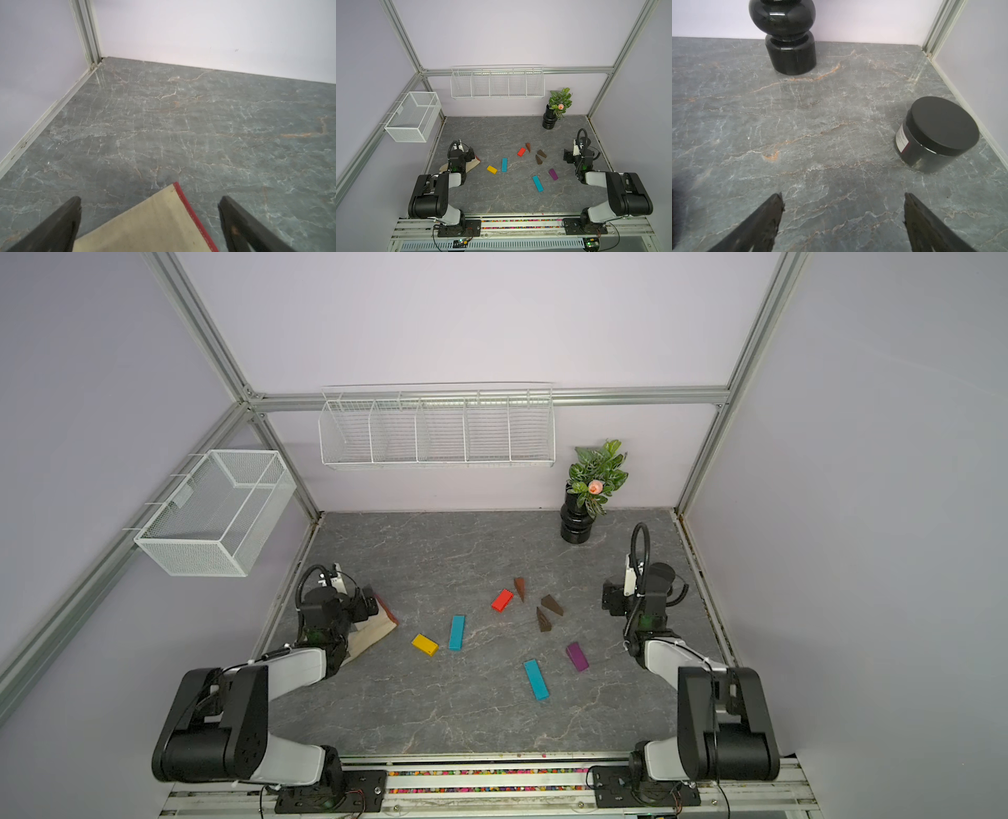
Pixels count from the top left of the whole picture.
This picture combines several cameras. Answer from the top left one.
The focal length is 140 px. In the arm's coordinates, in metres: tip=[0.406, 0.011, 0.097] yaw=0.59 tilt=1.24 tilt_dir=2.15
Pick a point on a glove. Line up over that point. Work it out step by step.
Glove: pixel (140, 222)
Spot straight below the gripper: (146, 228)
Error right in the image ≈ -0.007 m
Error up in the image ≈ 0.005 m
Image right, in the arm's axes = (cos(yaw), sin(yaw)) = (cos(0.59), sin(0.59)) = (0.831, 0.556)
Image up, in the arm's axes = (-sin(yaw), cos(yaw)) = (-0.556, 0.831)
Move = error right × image right + error up × image up = -0.007 × (0.831, 0.556) + 0.005 × (-0.556, 0.831) = (-0.009, 0.000) m
Goal = tip + move = (0.406, 0.011) + (-0.009, 0.000) = (0.397, 0.011) m
Length of the move = √((-0.009)² + 0.000²) = 0.009 m
Lined up before the move (within 0.02 m)? 0.009 < 0.02, so yes
